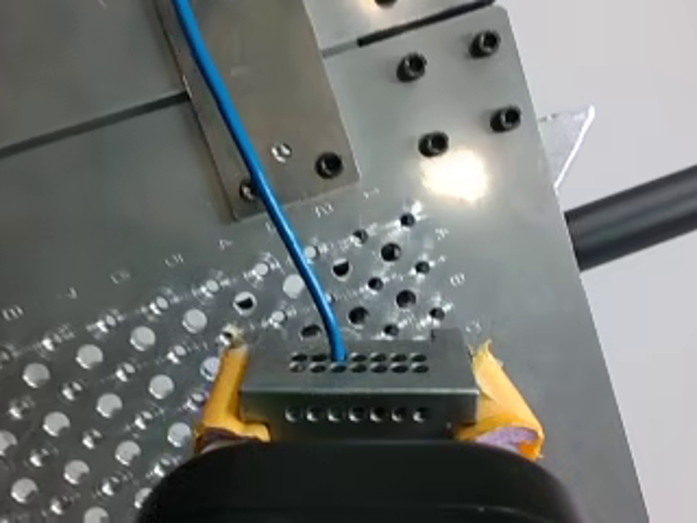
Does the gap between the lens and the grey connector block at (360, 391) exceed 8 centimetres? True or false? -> true
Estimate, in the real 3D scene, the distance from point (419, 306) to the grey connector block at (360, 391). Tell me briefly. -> Approximately 15.2 centimetres.
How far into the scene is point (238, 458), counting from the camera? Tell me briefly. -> Looks like 8.1 centimetres.
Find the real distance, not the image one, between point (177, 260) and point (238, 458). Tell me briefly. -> Looks like 17.4 centimetres.
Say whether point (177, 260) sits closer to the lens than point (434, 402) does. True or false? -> false
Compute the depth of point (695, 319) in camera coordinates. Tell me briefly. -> Somewhere near 31.5 centimetres.
